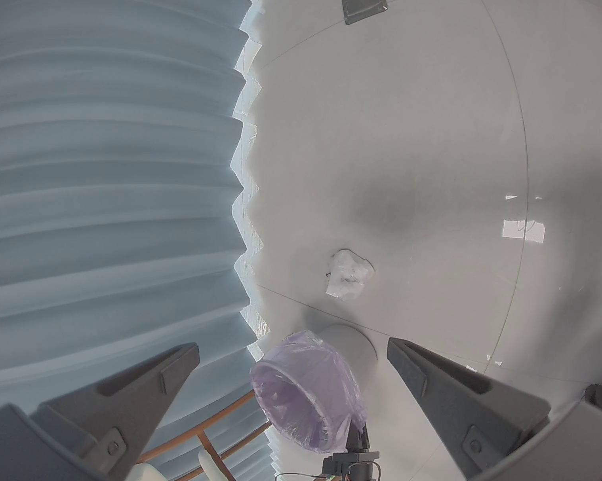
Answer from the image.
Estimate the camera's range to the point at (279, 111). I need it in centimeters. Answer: It's 55.7 centimeters away.
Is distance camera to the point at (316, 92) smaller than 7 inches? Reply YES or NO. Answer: NO
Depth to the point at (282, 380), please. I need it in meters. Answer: Roughly 0.340 meters from the viewpoint.
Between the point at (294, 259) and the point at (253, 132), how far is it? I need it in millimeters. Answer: My estimate is 456 millimeters.
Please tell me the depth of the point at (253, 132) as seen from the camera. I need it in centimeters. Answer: Roughly 65.0 centimeters.
